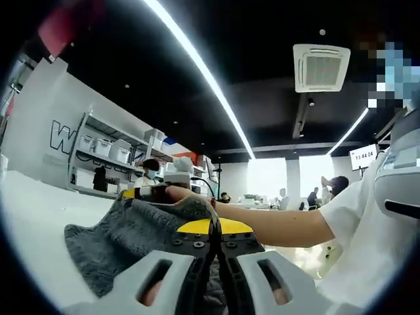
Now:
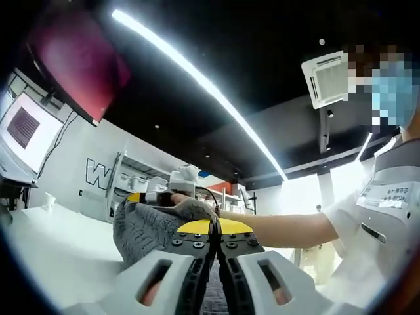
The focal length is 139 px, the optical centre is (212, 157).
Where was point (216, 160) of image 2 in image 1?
[184, 128]
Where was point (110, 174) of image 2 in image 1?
[74, 137]
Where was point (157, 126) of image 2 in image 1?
[127, 86]
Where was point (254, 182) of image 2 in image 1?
[220, 156]
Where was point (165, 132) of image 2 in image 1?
[134, 94]
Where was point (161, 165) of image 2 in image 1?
[126, 127]
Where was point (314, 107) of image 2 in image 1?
[296, 90]
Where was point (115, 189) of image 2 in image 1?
[78, 152]
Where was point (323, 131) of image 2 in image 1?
[299, 117]
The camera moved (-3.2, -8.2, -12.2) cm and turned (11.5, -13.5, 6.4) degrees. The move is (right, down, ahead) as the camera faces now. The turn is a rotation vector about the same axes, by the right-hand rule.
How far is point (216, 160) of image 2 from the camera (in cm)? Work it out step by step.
Match in image 1: (184, 128)
Lens distortion: small
Corrected for the turn = (184, 128) rotated by (-11.5, 13.5, -6.4) degrees = (216, 158)
Shift in y = 158 - 160 = -2 px, too small to triangulate
Estimated depth ≈ 443.9 cm
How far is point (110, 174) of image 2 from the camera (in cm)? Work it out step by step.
Match in image 1: (74, 137)
Lens distortion: too large to triangulate
Estimated depth ≈ 219.1 cm
